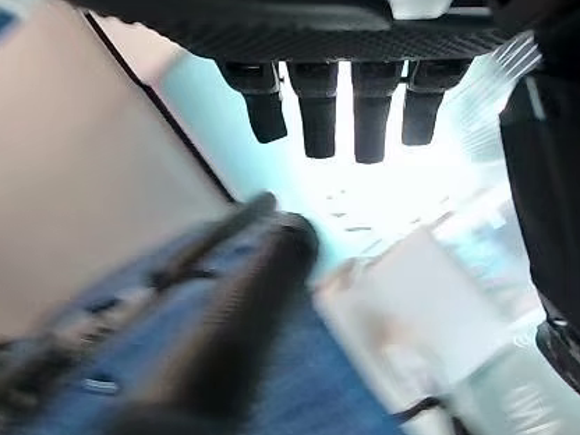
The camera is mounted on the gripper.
The range offset of the point at (372,406) beyond the point at (229,36) is 6.7 inches.
Straight-line distance, the point at (575,88) to the point at (372,406): 9.1 inches.
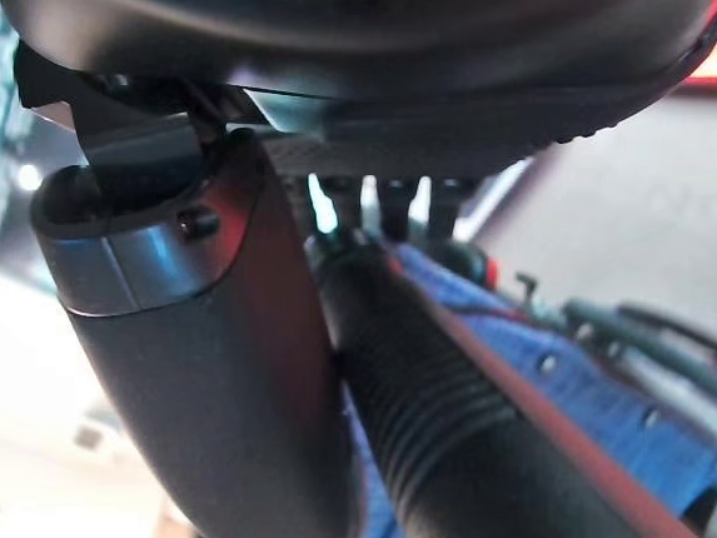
The range offset of the point at (468,183) beyond the point at (433,452) is 2.0 inches.
Straight-line distance, the point at (245,160) to the point at (433,452): 2.3 inches.
